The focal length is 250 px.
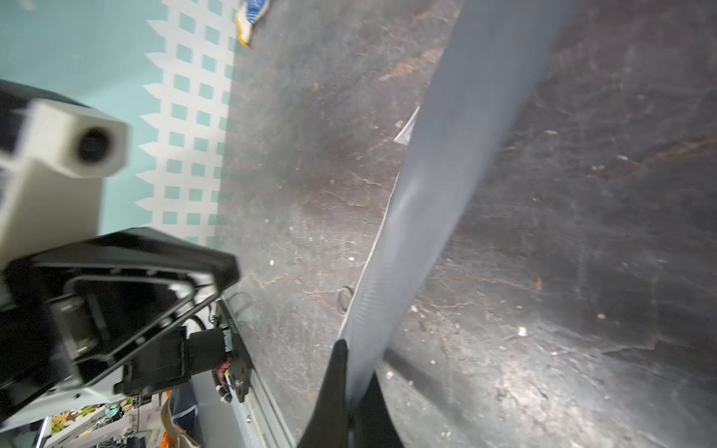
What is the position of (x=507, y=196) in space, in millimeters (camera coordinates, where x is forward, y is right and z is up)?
(134, 83, 11)

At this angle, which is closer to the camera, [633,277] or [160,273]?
[633,277]

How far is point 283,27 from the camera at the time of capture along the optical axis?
0.368m

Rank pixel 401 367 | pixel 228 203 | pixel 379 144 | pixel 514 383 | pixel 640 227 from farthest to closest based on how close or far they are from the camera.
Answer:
pixel 228 203, pixel 379 144, pixel 401 367, pixel 514 383, pixel 640 227

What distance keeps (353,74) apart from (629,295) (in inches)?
9.34

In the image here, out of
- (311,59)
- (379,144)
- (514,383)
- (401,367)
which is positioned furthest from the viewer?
(311,59)

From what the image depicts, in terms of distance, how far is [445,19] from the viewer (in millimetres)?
168

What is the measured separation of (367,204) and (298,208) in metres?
0.120

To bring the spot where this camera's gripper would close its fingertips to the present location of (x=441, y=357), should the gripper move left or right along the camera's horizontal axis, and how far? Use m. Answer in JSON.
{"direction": "right", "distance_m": 0.055}

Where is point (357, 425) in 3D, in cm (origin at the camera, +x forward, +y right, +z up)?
(6.0, 0.1, -4.7)

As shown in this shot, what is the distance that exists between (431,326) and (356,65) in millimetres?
219

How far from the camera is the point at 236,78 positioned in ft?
1.762

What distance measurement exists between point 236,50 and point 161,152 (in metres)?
0.279

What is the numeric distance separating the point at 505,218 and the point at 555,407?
0.272 feet

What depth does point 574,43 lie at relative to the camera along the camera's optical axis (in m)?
0.116

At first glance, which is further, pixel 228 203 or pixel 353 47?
pixel 228 203

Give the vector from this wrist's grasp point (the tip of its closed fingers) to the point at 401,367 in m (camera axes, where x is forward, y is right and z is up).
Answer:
(0.084, 0.034, -0.049)

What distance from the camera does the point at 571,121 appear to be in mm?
116

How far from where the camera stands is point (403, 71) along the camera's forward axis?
0.635 feet

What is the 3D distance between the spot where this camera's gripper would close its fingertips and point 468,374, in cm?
8.8

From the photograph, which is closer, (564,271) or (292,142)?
(564,271)

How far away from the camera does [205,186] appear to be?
659 mm

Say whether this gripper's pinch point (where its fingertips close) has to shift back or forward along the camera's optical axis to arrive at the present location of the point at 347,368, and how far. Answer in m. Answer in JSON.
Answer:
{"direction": "back", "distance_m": 0.017}

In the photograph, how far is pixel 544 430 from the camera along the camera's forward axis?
11.6 cm

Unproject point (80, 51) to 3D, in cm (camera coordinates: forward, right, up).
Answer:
(47.7, -52.0, 29.5)

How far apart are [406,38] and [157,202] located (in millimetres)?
661

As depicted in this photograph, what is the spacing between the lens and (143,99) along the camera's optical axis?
54.8 cm
